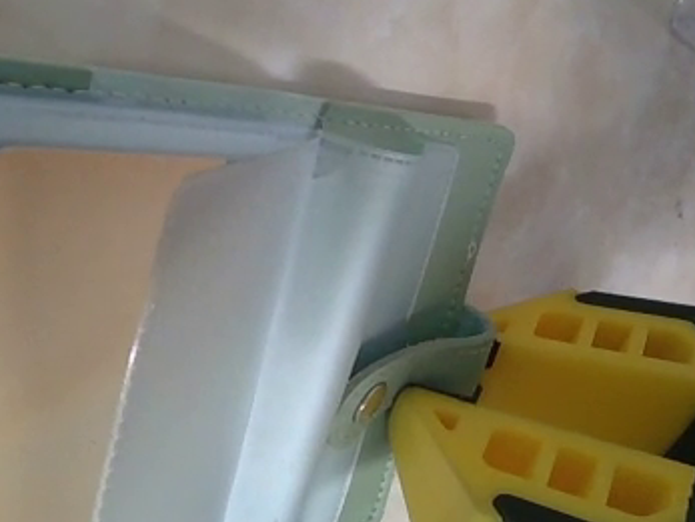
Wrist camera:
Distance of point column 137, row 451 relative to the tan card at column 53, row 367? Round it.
2 centimeters.
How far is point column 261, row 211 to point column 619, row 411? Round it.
10 centimeters.
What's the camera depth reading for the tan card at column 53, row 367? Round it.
11 centimeters.
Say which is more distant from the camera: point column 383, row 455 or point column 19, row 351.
Point column 383, row 455.
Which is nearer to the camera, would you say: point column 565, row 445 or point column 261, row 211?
Point column 261, row 211.
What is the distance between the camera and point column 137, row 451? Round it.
13 centimeters.
